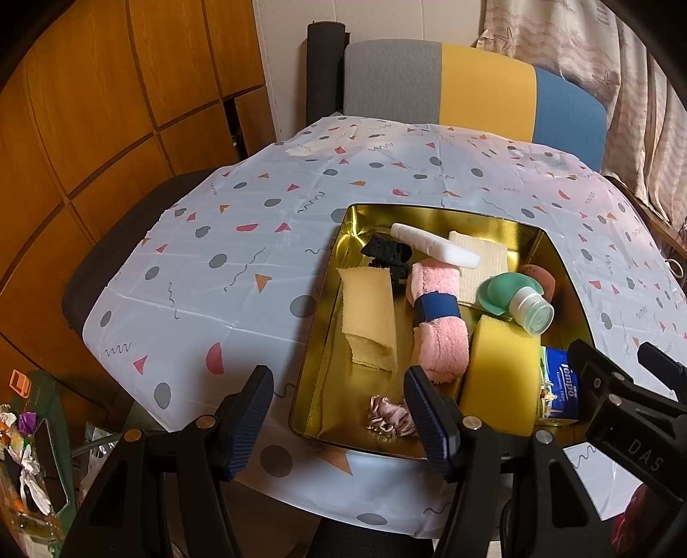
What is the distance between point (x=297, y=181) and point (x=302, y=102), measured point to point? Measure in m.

1.060

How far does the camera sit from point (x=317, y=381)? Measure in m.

0.231

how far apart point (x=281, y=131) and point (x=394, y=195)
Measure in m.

1.276

